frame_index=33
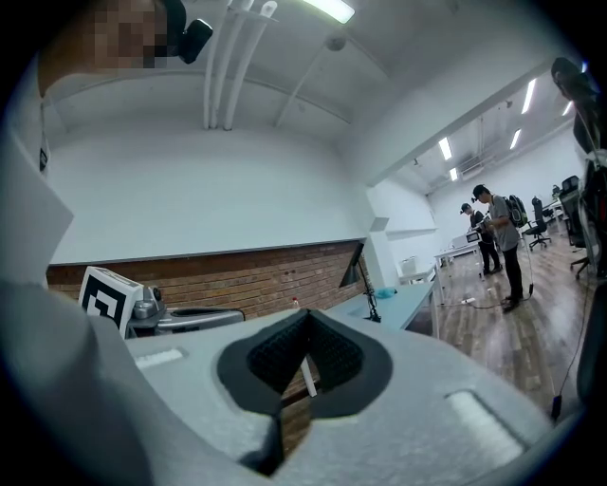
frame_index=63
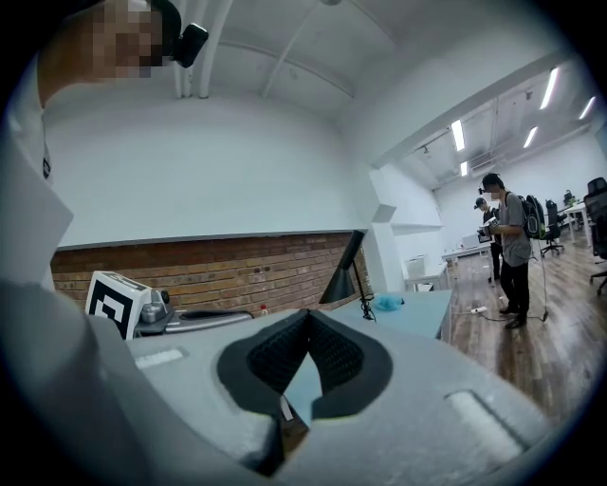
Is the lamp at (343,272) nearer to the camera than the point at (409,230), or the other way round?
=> lamp at (343,272)
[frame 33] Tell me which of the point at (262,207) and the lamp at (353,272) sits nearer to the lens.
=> lamp at (353,272)
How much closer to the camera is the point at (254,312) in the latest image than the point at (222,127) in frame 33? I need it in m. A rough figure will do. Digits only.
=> 0.4
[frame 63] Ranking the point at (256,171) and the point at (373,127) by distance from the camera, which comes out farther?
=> point at (373,127)
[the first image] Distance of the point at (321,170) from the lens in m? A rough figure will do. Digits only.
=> 1.7
